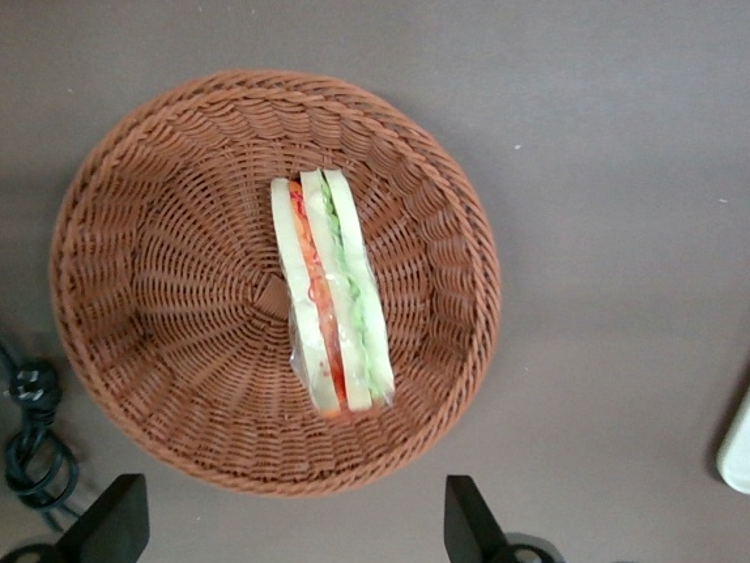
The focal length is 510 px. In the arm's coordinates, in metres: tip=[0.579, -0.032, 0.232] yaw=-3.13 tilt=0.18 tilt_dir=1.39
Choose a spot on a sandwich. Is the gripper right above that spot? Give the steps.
Sandwich: pixel (341, 346)
Going straight down, the gripper lands at: (321, 344)
Error right in the image: about 0.010 m
Error up in the image: about -0.001 m
Image right, in the arm's axes = (cos(yaw), sin(yaw)) = (cos(-3.13), sin(-3.13)) = (-1.000, -0.012)
Image up, in the arm's axes = (-sin(yaw), cos(yaw)) = (0.012, -1.000)
Move = error right * image right + error up * image up = 0.010 * (-1.000, -0.012) + (-0.001) * (0.012, -1.000) = (-0.010, 0.001) m
Goal = tip + move = (0.579, -0.032) + (-0.010, 0.001) = (0.569, -0.031) m
Length of the move = sqrt((-0.010)^2 + 0.001^2) = 0.010 m
Lined up (within 0.02 m)? 0.010 < 0.02, so yes
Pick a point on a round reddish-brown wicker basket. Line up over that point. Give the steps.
Round reddish-brown wicker basket: pixel (170, 294)
Going straight down, the gripper lands at: (321, 344)
Error right in the image: about -0.117 m
Error up in the image: about -0.002 m
Image right, in the arm's axes = (cos(yaw), sin(yaw)) = (cos(-3.13), sin(-3.13)) = (-1.000, -0.012)
Image up, in the arm's axes = (-sin(yaw), cos(yaw)) = (0.012, -1.000)
Move = error right * image right + error up * image up = -0.117 * (-1.000, -0.012) + (-0.002) * (0.012, -1.000) = (0.117, 0.003) m
Goal = tip + move = (0.579, -0.032) + (0.117, 0.003) = (0.696, -0.029) m
Length of the move = sqrt(0.117^2 + 0.003^2) = 0.117 m
Lined up already (within 0.02 m)? 0.117 >= 0.02, so no
